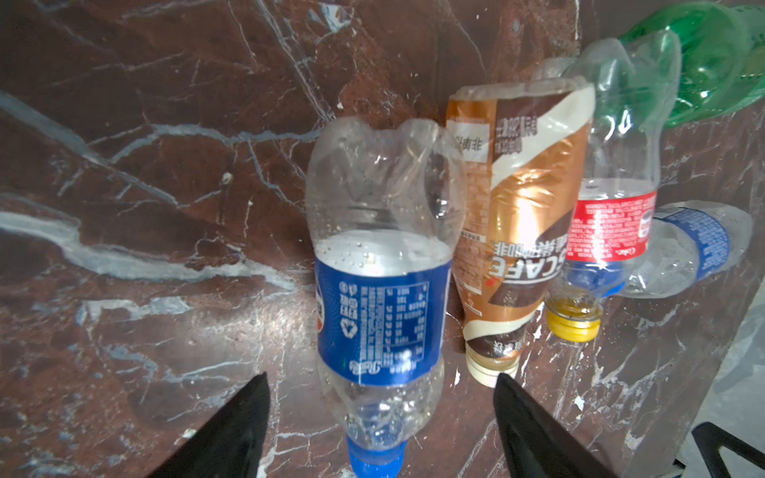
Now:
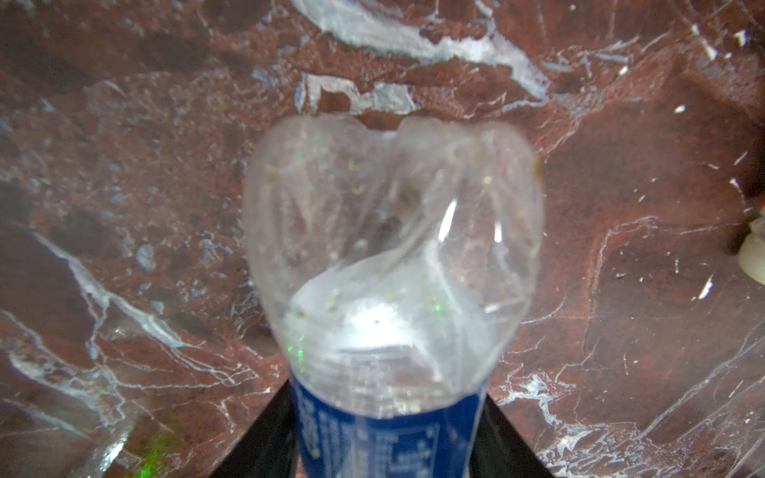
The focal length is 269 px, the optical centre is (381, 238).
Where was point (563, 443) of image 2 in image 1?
out of view
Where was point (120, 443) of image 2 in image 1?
out of view
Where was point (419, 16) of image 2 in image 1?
[183, 257]
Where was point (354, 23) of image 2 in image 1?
[128, 266]
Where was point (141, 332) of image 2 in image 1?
out of view
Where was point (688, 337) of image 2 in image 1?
[458, 411]
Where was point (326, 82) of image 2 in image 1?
[106, 303]
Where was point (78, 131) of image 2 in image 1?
out of view
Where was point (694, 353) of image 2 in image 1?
[467, 420]
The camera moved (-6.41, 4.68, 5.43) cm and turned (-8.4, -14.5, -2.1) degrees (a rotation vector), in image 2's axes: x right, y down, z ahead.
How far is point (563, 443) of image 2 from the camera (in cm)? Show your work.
In image 1: out of view, so can't triangulate
Depth by eye ≈ 17.3 cm
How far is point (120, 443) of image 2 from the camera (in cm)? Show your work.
In image 1: out of view, so can't triangulate
Depth by eye ≈ 12.0 cm
